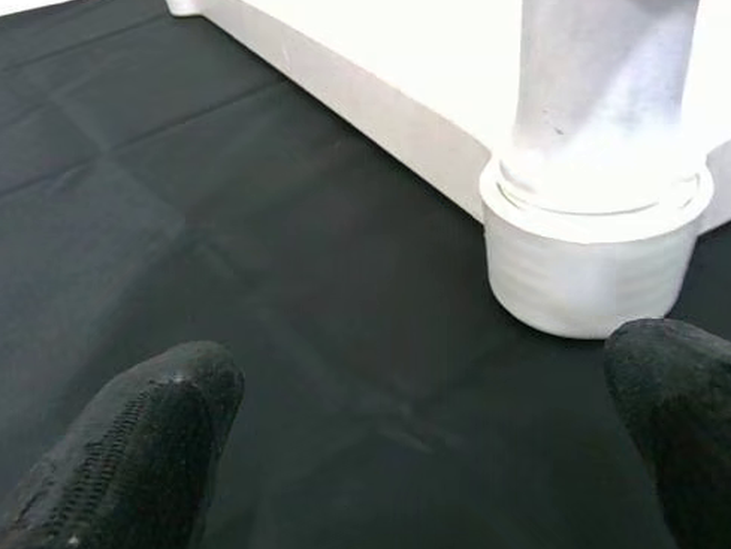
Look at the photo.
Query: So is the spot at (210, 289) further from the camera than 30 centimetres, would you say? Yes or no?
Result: no
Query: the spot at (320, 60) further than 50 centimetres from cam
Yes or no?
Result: no
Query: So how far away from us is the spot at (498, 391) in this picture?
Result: The spot at (498, 391) has a depth from the camera of 15.3 centimetres.
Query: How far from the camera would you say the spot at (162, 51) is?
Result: Seen from the camera, the spot at (162, 51) lies at a depth of 41.6 centimetres.
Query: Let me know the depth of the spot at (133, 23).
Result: The estimated depth of the spot at (133, 23) from the camera is 48.5 centimetres.
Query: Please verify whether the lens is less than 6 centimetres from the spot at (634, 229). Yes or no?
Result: no
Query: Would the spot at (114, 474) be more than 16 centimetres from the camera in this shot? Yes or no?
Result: no
